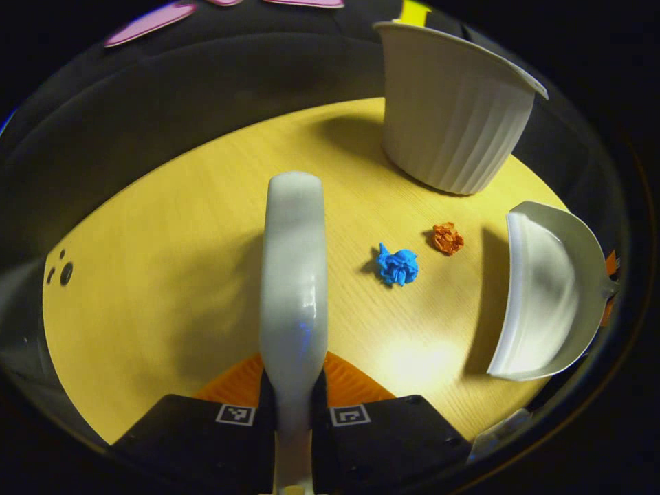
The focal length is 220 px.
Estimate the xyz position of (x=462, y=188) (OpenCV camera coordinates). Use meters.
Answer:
(0.183, -0.089, 0.249)

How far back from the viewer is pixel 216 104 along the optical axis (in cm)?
24.6

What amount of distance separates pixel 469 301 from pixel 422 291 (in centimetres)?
6.1

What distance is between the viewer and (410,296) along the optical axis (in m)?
0.193

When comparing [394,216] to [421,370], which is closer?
[421,370]

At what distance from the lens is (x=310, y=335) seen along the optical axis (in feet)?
0.312

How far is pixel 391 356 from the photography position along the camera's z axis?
0.165 metres

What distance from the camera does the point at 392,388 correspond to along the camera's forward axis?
0.148m

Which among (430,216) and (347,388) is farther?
(430,216)

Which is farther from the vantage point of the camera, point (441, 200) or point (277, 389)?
point (441, 200)

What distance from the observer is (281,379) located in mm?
86

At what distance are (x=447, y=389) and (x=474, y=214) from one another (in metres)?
0.236

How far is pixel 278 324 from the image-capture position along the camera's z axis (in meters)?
0.094

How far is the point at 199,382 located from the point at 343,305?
15.7cm

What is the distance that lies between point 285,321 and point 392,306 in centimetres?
12.4

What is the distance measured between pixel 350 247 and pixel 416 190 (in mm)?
135

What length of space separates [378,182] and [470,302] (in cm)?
19.2

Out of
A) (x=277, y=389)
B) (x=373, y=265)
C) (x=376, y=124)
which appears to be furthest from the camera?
(x=376, y=124)

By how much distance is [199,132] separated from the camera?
27.3cm

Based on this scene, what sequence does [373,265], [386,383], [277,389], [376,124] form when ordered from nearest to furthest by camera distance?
1. [277,389]
2. [386,383]
3. [373,265]
4. [376,124]

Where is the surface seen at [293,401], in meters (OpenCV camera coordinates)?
(-0.013, 0.086, 0.083)

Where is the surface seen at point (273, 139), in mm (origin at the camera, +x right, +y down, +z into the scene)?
(-81, -195, 302)

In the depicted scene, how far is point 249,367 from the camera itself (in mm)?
100
